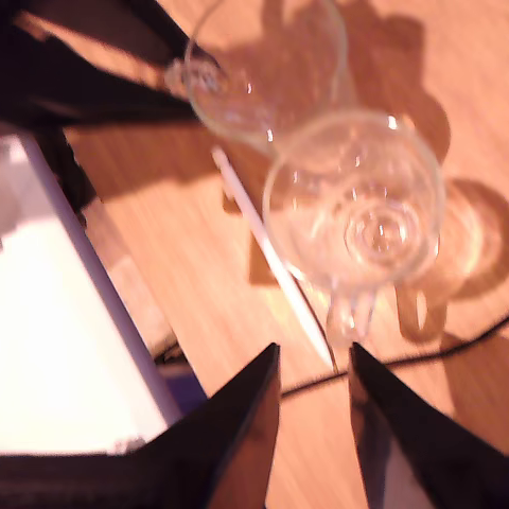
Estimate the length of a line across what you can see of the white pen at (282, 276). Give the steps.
Real size ≈ 15.2 cm
Opposite edges: (212, 149), (333, 368)
Size in the image = √((333 − 212)² + (368 − 149)²) = 250 px
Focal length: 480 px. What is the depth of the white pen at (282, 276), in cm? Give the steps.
Distance = focal length × real size / size in the image = 480 × 15.2 / 250 = 29.2 cm
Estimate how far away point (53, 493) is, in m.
0.053
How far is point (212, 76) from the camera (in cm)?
21.6
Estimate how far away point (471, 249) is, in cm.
25.8
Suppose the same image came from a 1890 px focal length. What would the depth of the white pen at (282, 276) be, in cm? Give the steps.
Distance = focal length × real size / size in the image = 1890 × 15.2 / 250 = 114.9 cm
